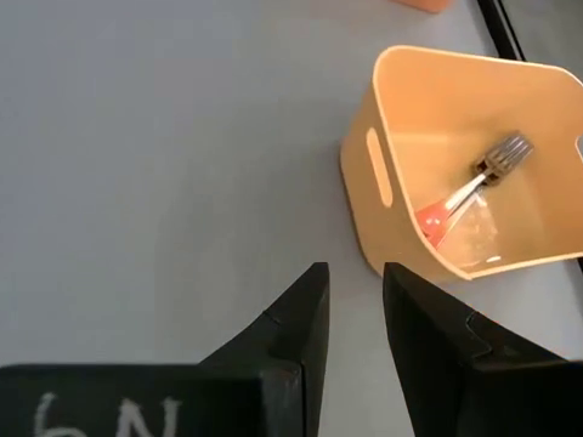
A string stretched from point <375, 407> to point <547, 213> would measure 22cm.
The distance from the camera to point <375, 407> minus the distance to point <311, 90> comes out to -8cm.
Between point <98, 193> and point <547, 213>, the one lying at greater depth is point <547, 213>.
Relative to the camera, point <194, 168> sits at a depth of 25cm.
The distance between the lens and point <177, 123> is 26cm.
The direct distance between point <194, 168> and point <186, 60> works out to 9cm.
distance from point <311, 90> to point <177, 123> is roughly 11cm
